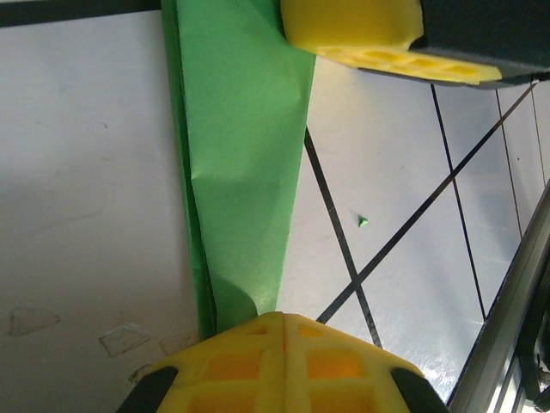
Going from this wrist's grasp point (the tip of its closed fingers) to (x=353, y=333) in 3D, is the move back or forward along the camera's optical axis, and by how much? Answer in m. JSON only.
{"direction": "forward", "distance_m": 0.029}

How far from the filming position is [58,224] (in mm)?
64

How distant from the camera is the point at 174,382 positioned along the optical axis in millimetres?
60

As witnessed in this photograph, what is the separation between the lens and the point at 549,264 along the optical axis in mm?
321

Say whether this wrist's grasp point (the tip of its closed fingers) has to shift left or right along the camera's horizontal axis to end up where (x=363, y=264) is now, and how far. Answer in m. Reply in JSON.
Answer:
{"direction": "right", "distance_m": 0.032}

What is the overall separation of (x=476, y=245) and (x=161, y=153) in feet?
0.655

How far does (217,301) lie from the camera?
0.084 meters

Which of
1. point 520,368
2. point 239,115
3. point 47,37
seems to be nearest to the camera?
point 47,37

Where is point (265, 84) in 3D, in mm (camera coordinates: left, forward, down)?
(2, 94, -34)

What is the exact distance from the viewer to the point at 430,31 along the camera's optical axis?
3.09 inches

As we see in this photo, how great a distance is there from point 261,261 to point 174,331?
0.028 meters

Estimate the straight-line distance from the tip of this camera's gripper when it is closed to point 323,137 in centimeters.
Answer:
6.3

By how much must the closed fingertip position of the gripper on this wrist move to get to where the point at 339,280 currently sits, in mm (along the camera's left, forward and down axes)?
(-22, 25, -9)

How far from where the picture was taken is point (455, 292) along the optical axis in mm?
184

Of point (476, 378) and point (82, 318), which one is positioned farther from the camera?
point (476, 378)

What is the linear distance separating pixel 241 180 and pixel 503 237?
0.756 ft

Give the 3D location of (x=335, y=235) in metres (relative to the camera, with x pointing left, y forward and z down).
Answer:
(-0.021, 0.117, 0.009)

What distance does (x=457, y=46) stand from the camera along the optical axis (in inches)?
3.13

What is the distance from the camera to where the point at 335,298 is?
11.7 cm

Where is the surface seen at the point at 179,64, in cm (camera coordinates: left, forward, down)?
(2.2, 8.0, -3.4)

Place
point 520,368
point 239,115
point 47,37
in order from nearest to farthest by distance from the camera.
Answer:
point 47,37, point 239,115, point 520,368

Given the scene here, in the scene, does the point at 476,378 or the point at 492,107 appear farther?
the point at 492,107

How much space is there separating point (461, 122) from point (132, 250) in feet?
0.630

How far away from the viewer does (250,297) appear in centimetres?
9.1

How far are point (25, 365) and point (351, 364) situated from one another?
0.062 metres
